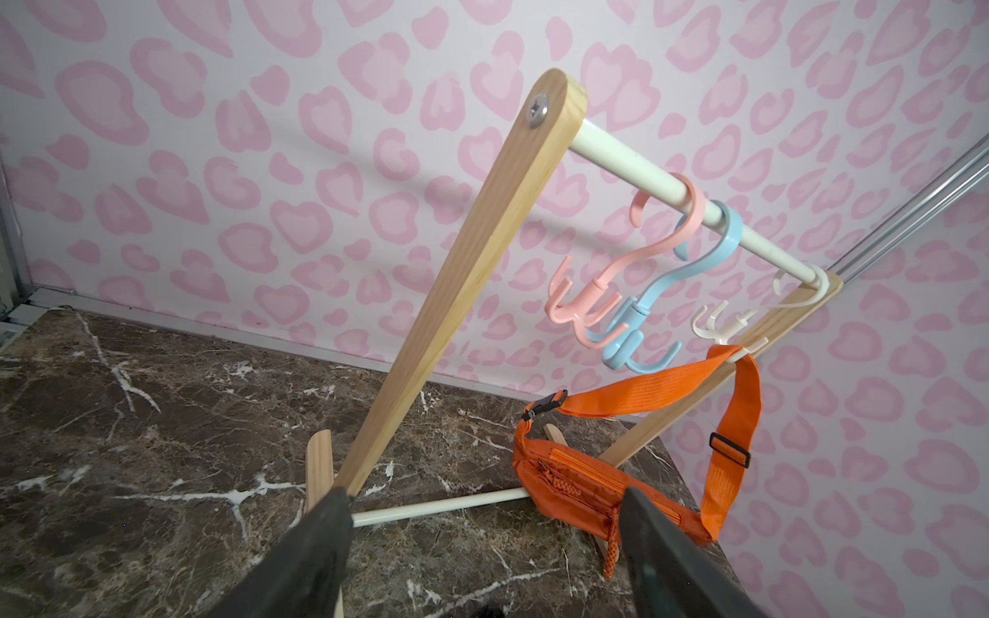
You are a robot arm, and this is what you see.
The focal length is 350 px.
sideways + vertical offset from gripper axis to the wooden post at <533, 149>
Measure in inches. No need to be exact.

1 to the right / 3 up

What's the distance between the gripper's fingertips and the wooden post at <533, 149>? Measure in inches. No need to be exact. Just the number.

5

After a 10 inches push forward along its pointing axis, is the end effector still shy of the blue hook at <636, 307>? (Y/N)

N.

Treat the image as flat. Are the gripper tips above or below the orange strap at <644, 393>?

Below.

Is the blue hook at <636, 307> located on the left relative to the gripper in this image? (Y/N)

N.

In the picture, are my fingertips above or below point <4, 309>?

Below.

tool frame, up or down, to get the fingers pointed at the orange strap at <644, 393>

down

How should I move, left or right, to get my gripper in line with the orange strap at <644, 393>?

right

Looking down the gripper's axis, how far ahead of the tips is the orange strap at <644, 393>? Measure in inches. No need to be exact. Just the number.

10

